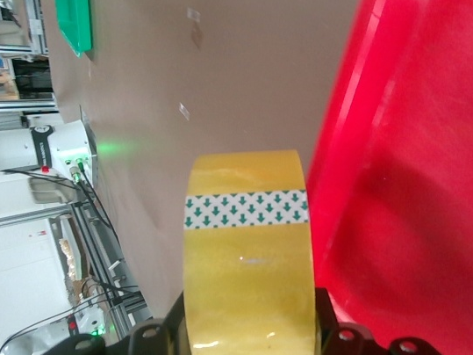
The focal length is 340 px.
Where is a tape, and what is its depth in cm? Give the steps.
Pixel: (248, 276)
Opposite edges: (185, 267), (311, 259)
Apparent span = sqrt((311 - 185)**2 + (267 - 259)**2) = 126 px
Physical span ~ 4.5 cm
Depth = focal length * physical span / apparent span = 340 * 4.5 / 126 = 12.1 cm
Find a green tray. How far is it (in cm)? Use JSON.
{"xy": [77, 38], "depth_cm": 83.9}
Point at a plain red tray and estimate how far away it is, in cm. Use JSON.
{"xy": [433, 179], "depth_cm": 21.2}
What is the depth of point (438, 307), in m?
0.226
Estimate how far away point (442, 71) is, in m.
0.196
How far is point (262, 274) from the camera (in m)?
0.119
